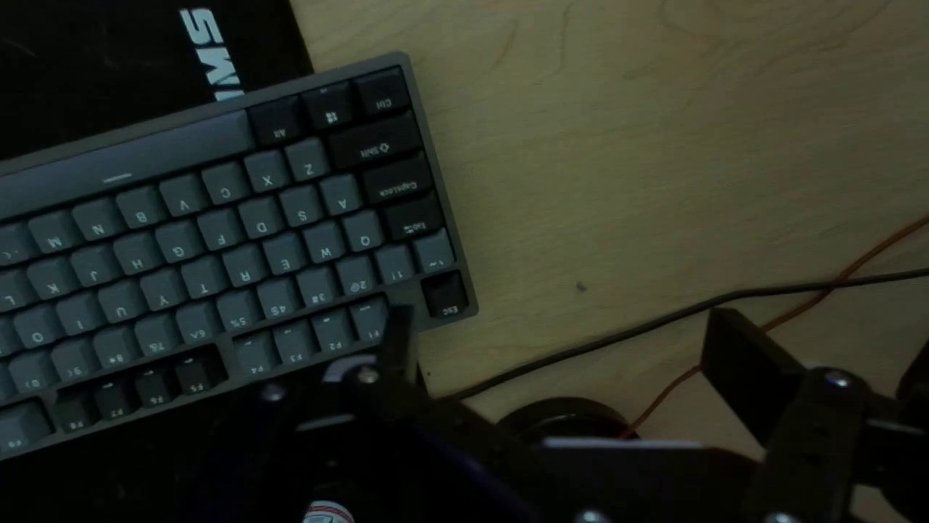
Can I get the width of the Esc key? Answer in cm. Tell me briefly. Width-wise, the Esc key comes in at 2.0 cm.
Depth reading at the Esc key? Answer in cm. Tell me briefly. The z-distance from the camera to the Esc key is 26.4 cm.
